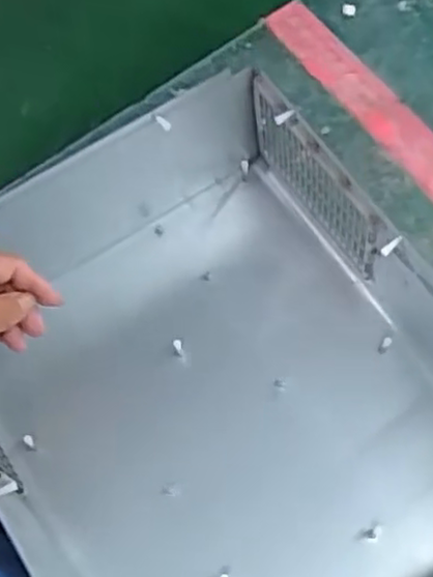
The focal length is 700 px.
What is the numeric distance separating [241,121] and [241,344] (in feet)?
0.611

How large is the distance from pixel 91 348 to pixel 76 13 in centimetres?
145.5

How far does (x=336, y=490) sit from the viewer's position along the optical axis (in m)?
0.510

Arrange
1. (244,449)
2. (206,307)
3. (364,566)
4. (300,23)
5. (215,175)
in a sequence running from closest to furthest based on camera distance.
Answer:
1. (364,566)
2. (244,449)
3. (206,307)
4. (215,175)
5. (300,23)

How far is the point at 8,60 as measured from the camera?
75.92 inches

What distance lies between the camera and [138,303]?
0.604 metres

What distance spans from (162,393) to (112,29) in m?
1.416

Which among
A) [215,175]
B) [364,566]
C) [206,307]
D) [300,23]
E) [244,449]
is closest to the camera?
[364,566]

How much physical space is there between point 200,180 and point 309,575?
0.357m

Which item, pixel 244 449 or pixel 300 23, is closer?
pixel 244 449

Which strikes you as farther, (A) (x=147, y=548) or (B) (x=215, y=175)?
(B) (x=215, y=175)

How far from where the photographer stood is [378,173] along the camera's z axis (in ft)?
2.135

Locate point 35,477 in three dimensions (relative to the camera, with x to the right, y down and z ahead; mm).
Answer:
(-143, 149, 546)

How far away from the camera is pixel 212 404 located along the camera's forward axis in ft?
1.837

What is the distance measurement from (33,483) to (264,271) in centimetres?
25.8

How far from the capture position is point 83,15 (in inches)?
72.73

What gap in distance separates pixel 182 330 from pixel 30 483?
0.568 feet

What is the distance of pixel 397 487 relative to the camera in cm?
50.5

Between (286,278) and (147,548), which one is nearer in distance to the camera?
(147,548)

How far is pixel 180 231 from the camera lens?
634 mm

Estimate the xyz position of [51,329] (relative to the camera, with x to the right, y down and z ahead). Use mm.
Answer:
(-137, 38, 603)

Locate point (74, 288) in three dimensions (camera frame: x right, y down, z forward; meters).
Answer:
(-0.118, 0.004, 0.611)

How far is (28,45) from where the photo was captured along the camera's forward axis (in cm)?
192.0
